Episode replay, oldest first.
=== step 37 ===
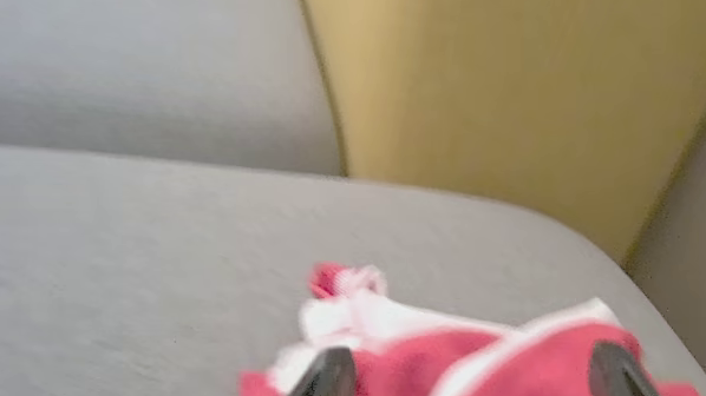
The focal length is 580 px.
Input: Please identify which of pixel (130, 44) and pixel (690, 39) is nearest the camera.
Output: Pixel (690, 39)
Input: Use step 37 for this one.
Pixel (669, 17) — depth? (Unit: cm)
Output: 45 cm
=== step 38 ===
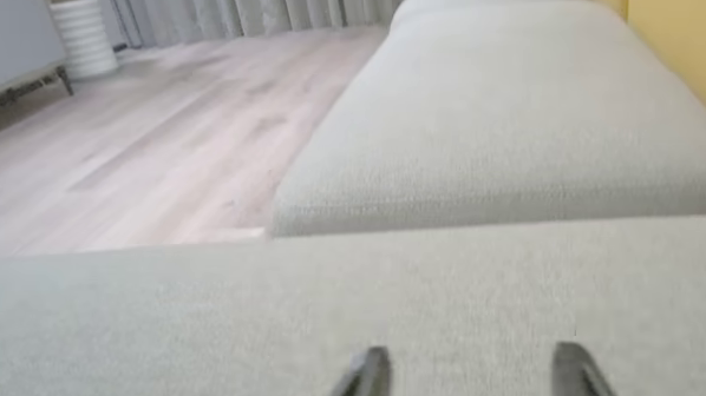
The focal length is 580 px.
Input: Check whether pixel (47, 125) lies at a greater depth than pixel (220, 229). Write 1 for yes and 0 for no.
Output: 1
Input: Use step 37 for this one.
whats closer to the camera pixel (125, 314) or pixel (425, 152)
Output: Pixel (125, 314)
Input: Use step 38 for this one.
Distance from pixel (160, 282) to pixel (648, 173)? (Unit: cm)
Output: 47 cm
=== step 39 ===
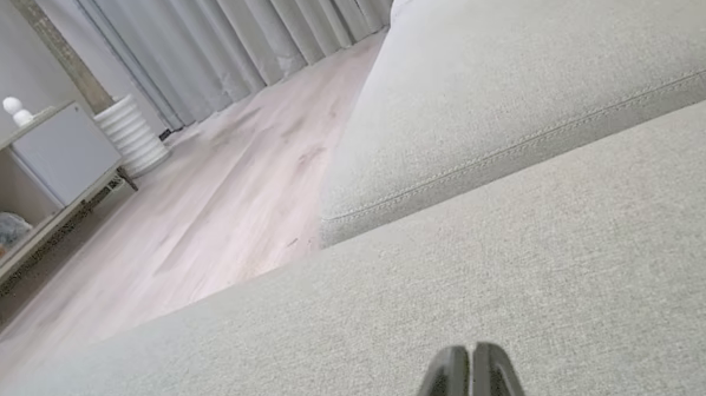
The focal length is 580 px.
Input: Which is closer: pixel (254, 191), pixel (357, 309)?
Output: Pixel (357, 309)
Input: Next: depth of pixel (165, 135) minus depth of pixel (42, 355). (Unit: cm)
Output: 236 cm
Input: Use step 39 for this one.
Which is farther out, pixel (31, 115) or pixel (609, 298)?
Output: Pixel (31, 115)
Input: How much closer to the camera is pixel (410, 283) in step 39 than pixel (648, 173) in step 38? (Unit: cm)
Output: 22 cm
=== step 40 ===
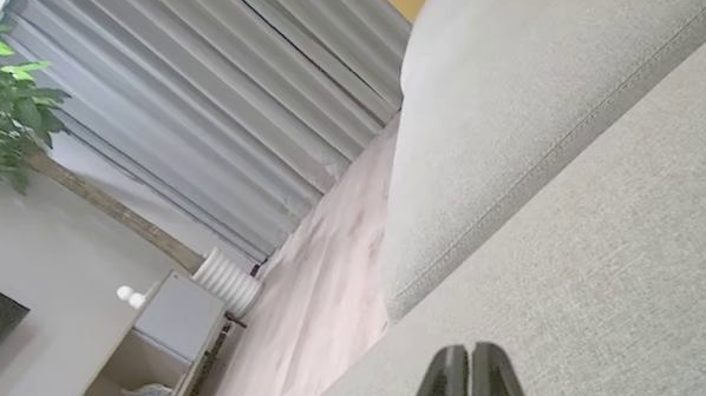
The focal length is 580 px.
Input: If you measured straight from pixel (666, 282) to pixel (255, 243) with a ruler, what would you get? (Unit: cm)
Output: 416 cm
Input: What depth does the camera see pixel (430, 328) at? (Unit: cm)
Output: 41 cm
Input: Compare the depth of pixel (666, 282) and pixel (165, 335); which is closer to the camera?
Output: Pixel (666, 282)
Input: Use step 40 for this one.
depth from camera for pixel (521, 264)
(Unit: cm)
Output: 36 cm
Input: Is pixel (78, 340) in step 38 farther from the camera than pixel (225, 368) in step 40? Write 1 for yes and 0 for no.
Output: 0
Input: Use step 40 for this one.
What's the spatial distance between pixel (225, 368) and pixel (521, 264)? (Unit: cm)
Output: 292 cm
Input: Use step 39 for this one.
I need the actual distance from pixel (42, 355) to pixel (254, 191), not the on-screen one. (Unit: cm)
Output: 83 cm
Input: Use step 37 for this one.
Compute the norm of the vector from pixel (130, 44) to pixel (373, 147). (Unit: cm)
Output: 21 cm
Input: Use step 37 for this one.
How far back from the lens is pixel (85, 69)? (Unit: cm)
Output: 51 cm
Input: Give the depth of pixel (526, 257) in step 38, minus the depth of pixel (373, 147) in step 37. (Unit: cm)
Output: -14 cm
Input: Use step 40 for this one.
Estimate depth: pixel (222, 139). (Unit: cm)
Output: 407 cm
